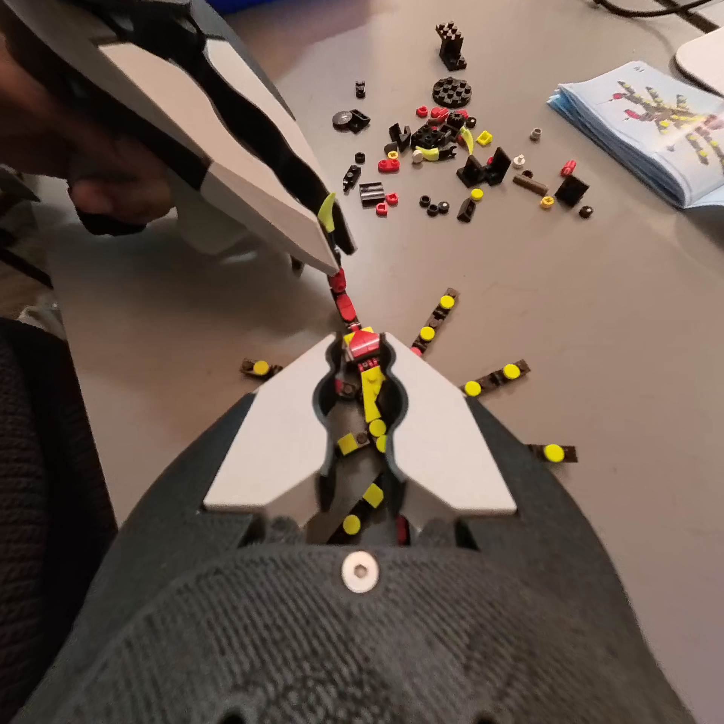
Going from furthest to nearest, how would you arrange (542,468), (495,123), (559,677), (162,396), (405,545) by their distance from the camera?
(495,123)
(162,396)
(405,545)
(542,468)
(559,677)

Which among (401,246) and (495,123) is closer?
(401,246)

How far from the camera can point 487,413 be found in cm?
8.7

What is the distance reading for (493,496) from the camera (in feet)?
0.216

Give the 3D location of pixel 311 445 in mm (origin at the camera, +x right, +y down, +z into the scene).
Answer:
(-13, 21, 77)

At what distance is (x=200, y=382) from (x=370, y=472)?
0.106 m

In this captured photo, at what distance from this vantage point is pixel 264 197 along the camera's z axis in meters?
0.119

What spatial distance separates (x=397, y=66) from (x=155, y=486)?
0.355 m

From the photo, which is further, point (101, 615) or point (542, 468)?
point (542, 468)

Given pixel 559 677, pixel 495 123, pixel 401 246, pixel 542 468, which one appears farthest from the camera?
pixel 495 123

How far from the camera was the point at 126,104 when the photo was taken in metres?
0.093

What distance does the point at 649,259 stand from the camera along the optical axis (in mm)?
199

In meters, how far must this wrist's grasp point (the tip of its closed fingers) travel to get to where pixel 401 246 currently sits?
0.084

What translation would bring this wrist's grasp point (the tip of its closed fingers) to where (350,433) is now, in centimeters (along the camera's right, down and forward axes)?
(-0.6, 5.2, 0.9)

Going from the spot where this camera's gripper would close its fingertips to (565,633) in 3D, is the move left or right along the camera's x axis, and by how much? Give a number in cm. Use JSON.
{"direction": "right", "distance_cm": 2.9}

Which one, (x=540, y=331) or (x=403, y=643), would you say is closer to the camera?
(x=403, y=643)

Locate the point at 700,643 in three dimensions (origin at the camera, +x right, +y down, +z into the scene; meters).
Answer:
(0.147, 0.122, 0.132)

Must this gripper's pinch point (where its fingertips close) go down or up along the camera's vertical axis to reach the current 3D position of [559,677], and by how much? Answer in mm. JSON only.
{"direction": "down", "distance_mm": 56}

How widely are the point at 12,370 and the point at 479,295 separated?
0.847 ft

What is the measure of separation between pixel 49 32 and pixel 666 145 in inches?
13.24

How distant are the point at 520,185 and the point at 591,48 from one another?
18.8 cm

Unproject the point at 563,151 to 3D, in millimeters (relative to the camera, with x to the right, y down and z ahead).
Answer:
(153, -161, 231)

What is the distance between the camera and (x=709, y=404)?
167mm

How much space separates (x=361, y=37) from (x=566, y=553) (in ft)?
1.316

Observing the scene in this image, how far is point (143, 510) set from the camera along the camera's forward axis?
0.063m

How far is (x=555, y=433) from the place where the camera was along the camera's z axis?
162 millimetres

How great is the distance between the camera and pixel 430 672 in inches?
1.58
